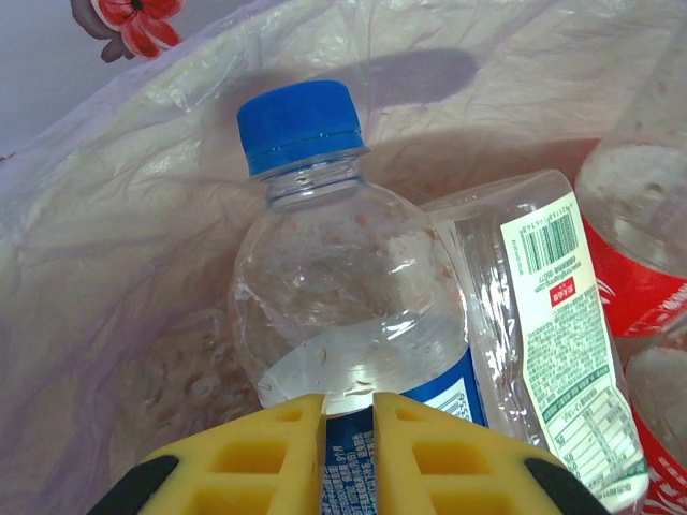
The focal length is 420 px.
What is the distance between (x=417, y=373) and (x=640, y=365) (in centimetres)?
11.6

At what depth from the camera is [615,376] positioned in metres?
0.140

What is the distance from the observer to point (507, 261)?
121 millimetres

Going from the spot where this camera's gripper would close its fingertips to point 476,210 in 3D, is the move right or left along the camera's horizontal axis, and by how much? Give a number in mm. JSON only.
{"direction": "right", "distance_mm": 38}

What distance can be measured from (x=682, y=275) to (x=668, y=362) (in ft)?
0.118

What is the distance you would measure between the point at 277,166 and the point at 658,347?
0.156 metres

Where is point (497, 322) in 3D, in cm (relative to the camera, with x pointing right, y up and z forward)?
(4.4, -1.9, 12.1)

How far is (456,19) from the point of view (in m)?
0.130

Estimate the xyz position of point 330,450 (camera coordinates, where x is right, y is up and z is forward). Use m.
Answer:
(-0.003, -0.042, 0.091)

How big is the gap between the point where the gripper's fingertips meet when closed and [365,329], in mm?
15

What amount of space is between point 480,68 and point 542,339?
9.2cm

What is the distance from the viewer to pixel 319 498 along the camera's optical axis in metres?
0.076

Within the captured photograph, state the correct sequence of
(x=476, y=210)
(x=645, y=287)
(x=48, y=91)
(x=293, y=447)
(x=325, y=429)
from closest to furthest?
1. (x=293, y=447)
2. (x=325, y=429)
3. (x=476, y=210)
4. (x=645, y=287)
5. (x=48, y=91)

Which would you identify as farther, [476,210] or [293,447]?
[476,210]

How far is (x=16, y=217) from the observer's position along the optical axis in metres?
0.080

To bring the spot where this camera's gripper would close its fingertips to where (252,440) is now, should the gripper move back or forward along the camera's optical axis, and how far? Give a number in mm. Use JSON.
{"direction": "back", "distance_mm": 24}

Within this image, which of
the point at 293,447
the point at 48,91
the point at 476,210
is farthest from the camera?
the point at 48,91

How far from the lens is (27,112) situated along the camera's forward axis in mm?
384

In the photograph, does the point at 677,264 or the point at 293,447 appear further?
the point at 677,264

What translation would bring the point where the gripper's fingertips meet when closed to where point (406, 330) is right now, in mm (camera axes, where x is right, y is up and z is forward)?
(13, 13, 0)

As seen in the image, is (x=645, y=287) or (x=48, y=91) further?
(x=48, y=91)

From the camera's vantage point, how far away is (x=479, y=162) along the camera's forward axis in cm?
17.5

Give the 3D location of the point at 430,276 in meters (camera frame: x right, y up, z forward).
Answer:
(0.021, -0.005, 0.104)

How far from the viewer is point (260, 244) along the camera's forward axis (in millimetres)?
100

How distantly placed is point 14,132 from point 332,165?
17.23 inches

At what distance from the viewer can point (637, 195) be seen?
0.145m
